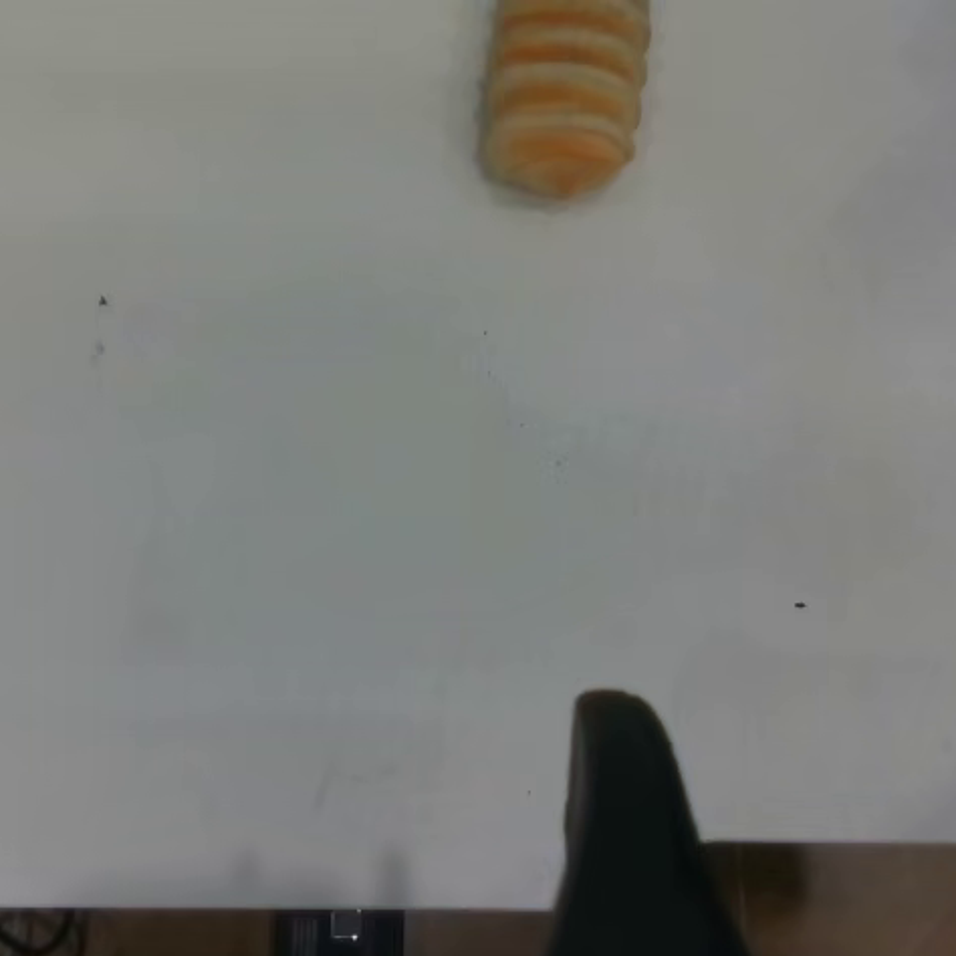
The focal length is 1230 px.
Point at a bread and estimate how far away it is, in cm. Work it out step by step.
Position in the image: (565, 75)
Opposite edges: (486, 87), (639, 103)
Span in pixels = sqrt((639 - 486)^2 + (103 - 87)^2) = 154 px
Actual span ≈ 6.2 cm
Distance from the camera = focal length * actual span / span in pixels = 1230 * 6.2 / 154 = 49.5 cm
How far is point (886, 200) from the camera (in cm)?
53.8
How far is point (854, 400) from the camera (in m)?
0.51
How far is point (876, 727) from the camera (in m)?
0.48
